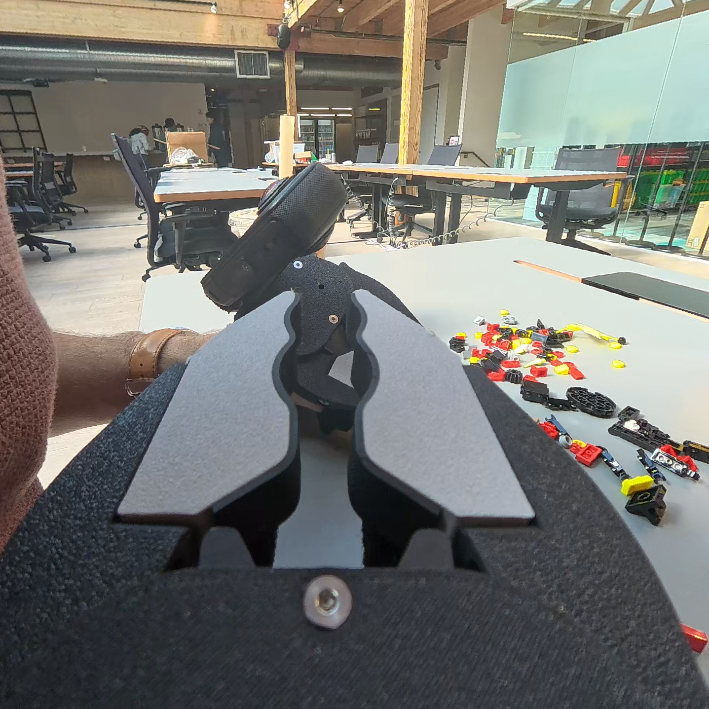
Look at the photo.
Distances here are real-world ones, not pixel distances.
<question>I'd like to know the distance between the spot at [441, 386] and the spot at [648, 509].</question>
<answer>198 millimeters</answer>
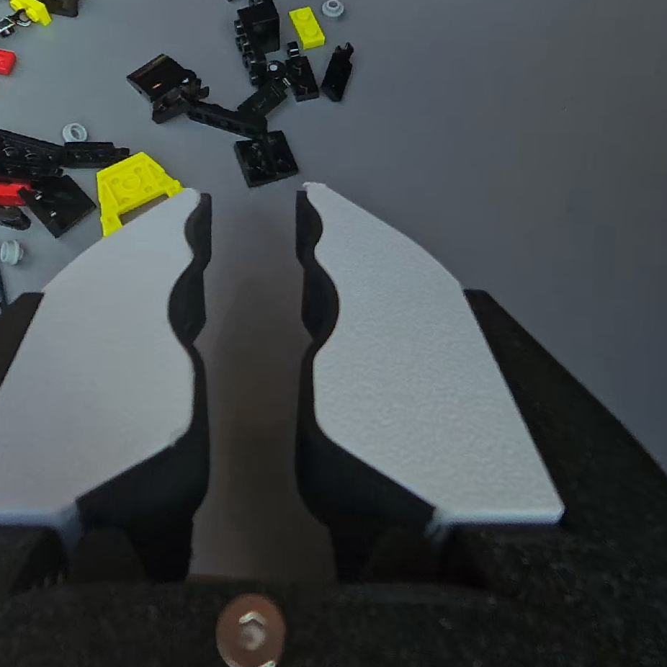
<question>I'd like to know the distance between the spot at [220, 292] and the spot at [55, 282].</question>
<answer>80 millimeters</answer>
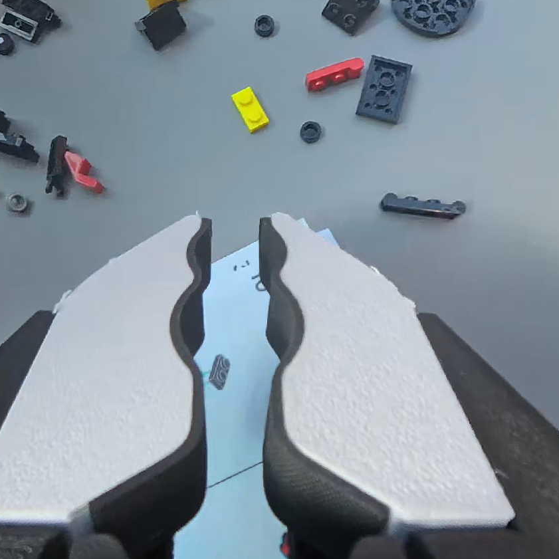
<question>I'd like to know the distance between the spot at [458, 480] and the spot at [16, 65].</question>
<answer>217 millimeters</answer>
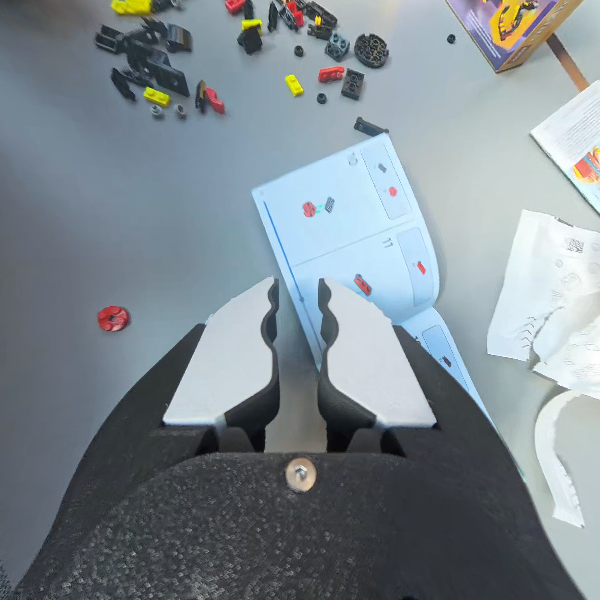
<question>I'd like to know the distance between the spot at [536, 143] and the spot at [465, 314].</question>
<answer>195 millimeters</answer>
